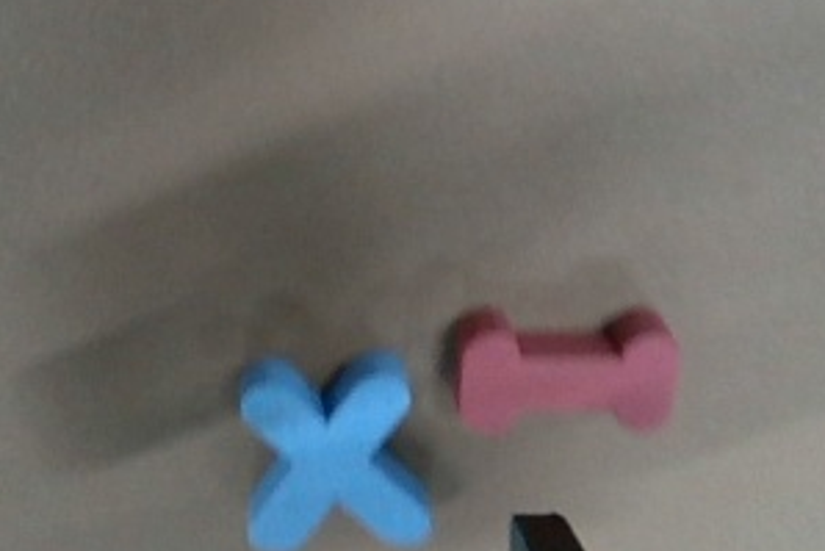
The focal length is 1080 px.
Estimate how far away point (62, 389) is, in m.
0.171
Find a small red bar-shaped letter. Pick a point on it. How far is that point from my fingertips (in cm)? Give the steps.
Where the fingertips would meet: pixel (199, 532), depth ≈ 16.4 cm
Small red bar-shaped letter: pixel (566, 372), depth ≈ 15.9 cm
Ahead = object depth - fingertip depth = 15.9 - 16.4 = -0.5 cm
Right of the fingertips ≈ 5.5 cm
Down from the fingertips ≈ -2.6 cm
Total distance = √(ahead² + right² + down²) = √((-0.5)² + 5.5² + (-2.6)²) = 6.1 cm
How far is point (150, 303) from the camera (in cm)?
16.4
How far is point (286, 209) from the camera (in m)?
0.158
